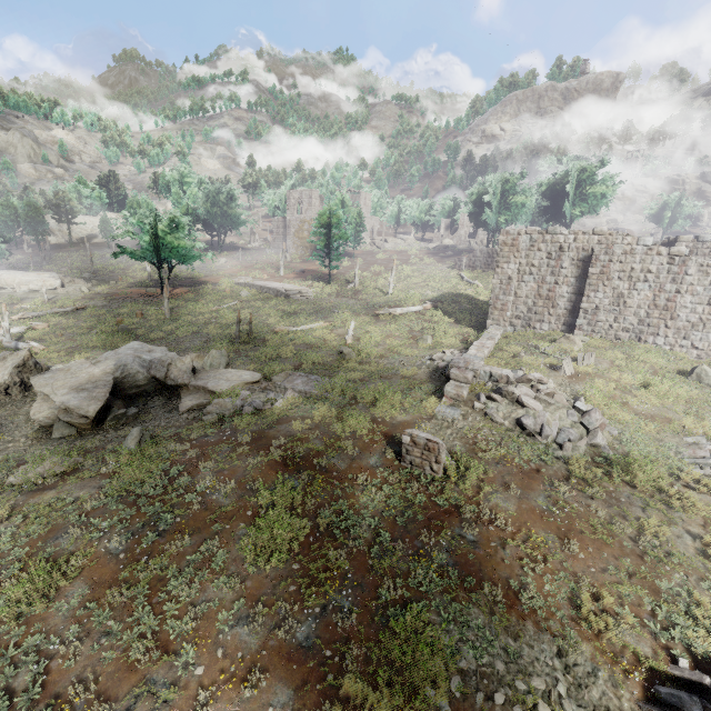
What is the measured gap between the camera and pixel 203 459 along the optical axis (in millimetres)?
11477

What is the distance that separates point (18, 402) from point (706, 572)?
26276 mm

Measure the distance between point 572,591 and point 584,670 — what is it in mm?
1521

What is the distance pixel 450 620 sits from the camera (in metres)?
7.39

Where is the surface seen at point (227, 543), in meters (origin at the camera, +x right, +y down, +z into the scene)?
(-3.16, 4.64, 8.77)

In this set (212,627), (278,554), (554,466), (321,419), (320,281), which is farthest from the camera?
(320,281)

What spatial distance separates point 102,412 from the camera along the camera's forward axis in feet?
51.1

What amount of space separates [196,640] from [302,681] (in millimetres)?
2217

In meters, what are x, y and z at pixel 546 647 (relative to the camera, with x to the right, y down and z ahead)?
(3.77, 5.77, 7.04)

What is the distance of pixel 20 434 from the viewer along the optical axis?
14.7 metres

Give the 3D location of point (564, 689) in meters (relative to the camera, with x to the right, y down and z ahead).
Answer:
(3.79, 6.05, 6.44)

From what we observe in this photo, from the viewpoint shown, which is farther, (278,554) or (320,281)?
(320,281)

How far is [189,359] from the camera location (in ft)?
60.4

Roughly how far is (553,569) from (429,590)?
3138 millimetres

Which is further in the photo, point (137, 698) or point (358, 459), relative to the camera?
point (358, 459)

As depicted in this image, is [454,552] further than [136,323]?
No

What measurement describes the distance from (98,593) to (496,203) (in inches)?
2049

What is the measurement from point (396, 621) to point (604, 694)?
385cm

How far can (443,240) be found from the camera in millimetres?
70812

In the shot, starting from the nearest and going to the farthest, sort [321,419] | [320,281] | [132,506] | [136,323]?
[132,506]
[321,419]
[136,323]
[320,281]

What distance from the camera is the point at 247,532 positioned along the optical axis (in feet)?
29.7

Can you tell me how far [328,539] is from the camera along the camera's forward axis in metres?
9.04

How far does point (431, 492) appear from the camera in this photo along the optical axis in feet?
33.8
